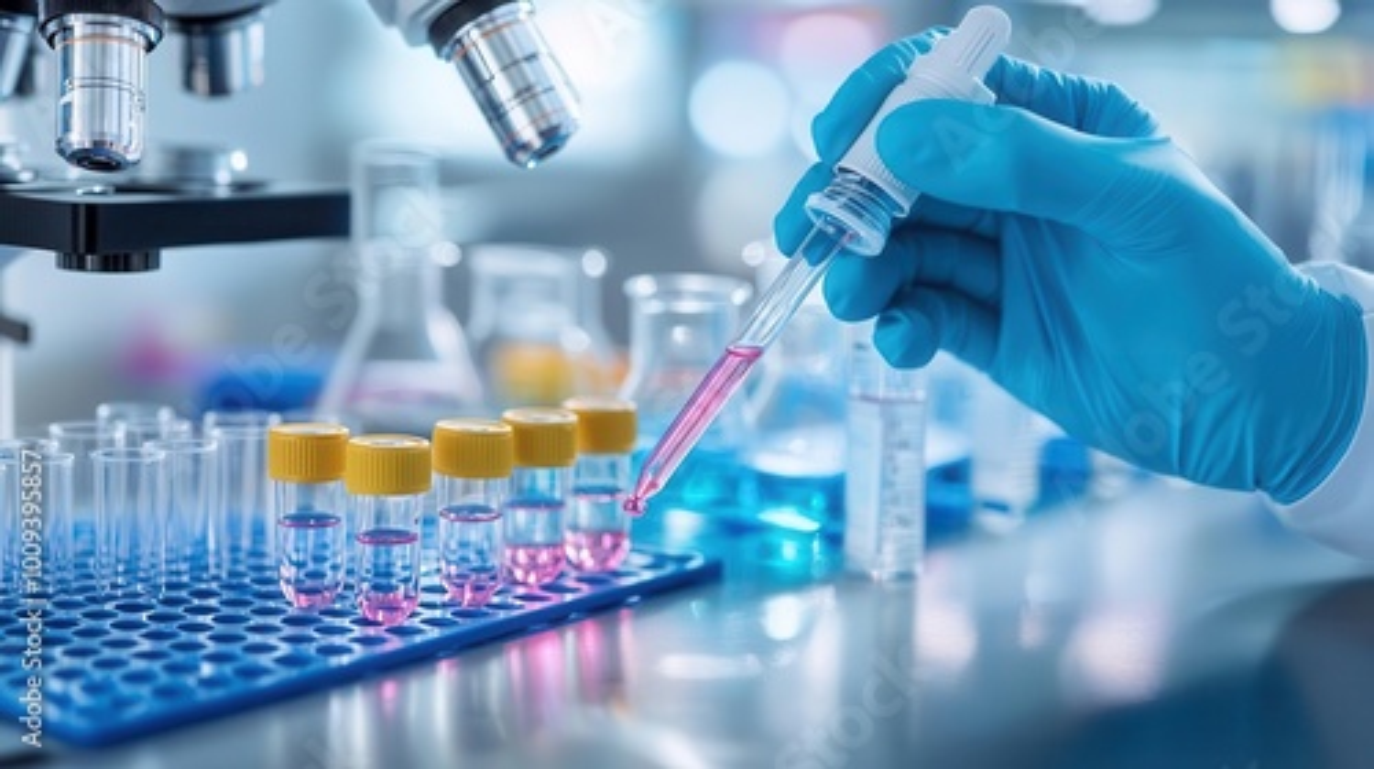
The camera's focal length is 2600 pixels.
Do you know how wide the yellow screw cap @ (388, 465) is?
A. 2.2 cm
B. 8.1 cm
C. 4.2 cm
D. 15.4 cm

A

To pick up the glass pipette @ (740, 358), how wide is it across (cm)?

0.9 cm

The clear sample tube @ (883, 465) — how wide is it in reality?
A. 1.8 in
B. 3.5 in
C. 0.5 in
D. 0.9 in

D

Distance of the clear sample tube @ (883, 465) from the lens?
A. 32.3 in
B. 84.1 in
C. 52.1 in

A

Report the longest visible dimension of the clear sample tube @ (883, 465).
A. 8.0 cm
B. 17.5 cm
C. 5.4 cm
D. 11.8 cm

A

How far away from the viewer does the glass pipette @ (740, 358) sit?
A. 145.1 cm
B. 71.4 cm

B

